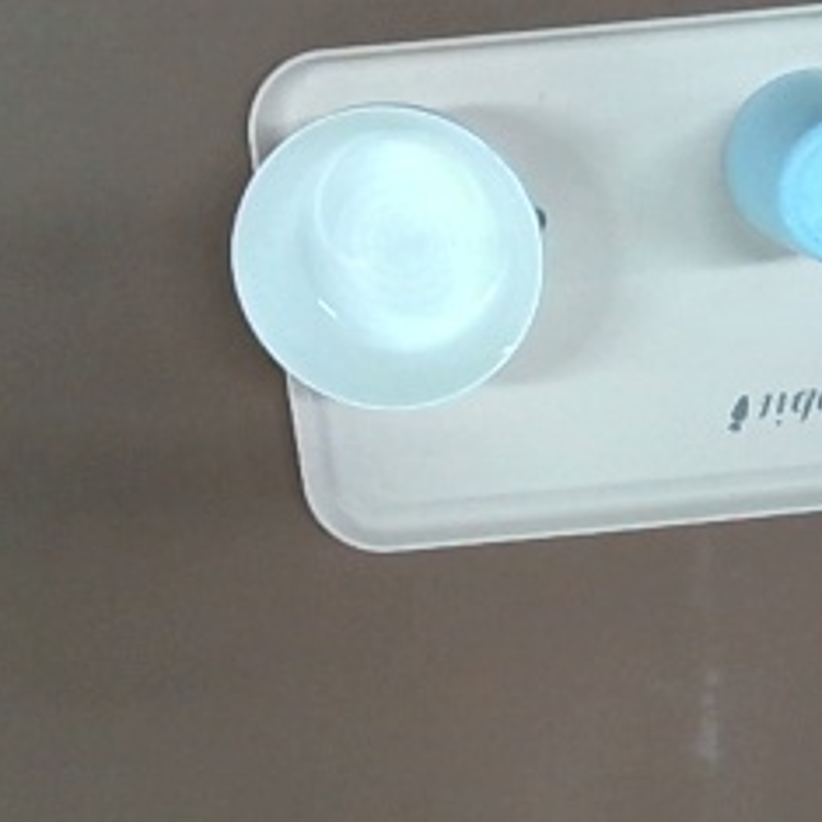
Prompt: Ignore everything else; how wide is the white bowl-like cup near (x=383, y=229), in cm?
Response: 11.8

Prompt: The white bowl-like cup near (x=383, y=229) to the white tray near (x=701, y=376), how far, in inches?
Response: 6.0

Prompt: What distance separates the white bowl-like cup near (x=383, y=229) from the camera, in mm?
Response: 559

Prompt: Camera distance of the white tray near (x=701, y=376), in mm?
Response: 597

